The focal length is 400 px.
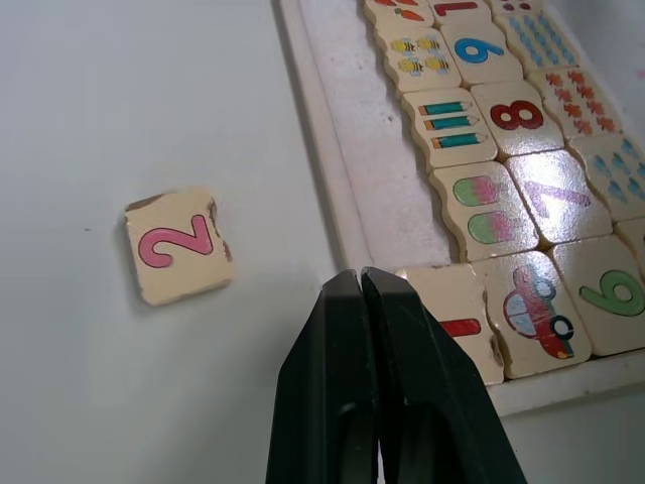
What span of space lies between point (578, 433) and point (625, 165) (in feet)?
0.327

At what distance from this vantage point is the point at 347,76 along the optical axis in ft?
0.519

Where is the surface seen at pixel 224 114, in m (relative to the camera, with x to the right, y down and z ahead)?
(-0.037, -0.047, 0.147)

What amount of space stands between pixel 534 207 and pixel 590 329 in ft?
0.140

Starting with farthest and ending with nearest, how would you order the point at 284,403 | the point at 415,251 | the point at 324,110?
the point at 324,110 > the point at 415,251 > the point at 284,403

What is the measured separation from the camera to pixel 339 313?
0.248ft

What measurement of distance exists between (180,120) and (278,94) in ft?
0.124

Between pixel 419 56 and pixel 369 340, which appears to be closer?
pixel 369 340

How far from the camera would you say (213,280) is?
0.388 feet

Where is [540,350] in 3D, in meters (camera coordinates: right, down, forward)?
(0.064, 0.032, 0.116)

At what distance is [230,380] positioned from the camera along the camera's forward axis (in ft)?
0.357

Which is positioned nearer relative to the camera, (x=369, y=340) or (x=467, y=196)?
(x=369, y=340)

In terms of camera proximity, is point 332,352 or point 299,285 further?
point 299,285

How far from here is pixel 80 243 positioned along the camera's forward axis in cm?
12.2

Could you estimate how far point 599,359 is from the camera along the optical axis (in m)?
0.118

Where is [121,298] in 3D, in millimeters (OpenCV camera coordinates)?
(-60, 17, 116)

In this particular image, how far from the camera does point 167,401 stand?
0.105 meters

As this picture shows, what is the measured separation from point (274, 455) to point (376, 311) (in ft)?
0.112

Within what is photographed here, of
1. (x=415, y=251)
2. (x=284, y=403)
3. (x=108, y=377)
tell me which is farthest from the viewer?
(x=415, y=251)

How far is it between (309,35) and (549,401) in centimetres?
16.0

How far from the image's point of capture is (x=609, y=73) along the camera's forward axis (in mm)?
172

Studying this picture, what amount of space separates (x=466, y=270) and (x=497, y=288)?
0.011 m

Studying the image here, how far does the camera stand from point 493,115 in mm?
152
